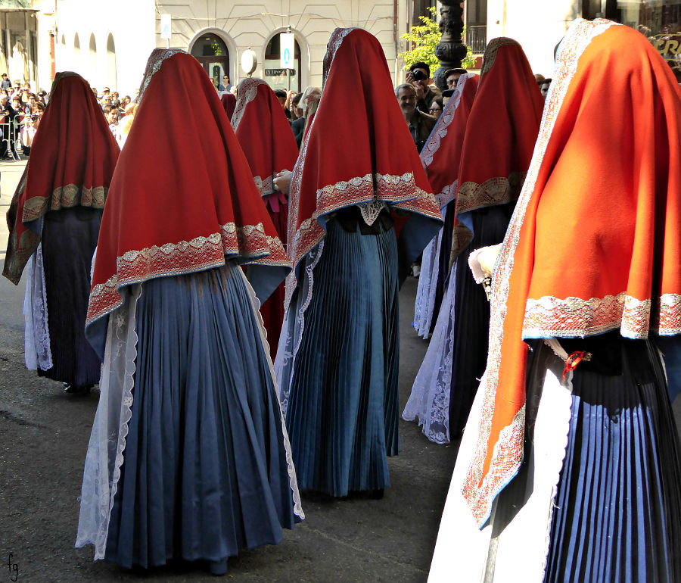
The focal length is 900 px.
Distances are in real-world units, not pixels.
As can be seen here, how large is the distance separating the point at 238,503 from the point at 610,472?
63.1 inches

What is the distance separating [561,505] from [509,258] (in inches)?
27.4

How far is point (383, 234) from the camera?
436 cm

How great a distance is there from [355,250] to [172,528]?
5.04ft

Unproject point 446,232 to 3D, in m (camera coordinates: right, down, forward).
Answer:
(0.77, -0.43, 6.54)

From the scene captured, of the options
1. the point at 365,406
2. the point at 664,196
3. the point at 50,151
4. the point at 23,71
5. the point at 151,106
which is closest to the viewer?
the point at 664,196

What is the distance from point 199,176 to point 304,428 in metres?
1.48

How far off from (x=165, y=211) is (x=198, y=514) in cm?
117

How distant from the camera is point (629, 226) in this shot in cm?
234

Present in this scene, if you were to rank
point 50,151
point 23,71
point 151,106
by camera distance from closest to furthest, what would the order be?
point 151,106, point 50,151, point 23,71

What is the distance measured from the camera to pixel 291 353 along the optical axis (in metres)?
4.47

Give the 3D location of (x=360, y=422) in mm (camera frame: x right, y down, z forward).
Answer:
(96, 627, 4348)

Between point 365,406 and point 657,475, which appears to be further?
point 365,406

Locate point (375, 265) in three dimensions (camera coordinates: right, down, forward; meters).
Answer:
(0.17, -0.12, 4.30)

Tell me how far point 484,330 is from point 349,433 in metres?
1.31

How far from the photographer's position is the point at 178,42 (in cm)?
3152

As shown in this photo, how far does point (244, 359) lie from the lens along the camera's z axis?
142 inches

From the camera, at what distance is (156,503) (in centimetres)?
343

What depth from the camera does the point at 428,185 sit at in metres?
4.39

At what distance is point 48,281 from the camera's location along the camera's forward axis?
19.9ft

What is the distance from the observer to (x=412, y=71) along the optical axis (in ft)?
34.1

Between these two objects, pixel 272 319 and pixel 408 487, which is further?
pixel 272 319

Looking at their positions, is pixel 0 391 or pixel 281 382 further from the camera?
pixel 0 391
